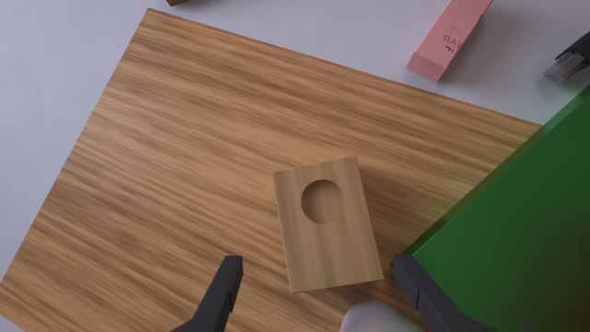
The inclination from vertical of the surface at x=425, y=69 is 0 degrees.
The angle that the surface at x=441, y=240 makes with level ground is 0 degrees.
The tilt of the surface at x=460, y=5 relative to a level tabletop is 0 degrees.
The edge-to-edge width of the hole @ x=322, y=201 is 0.9 in.
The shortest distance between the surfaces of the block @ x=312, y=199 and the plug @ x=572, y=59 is 4.9 in.
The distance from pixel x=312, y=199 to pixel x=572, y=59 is 6.6 in.
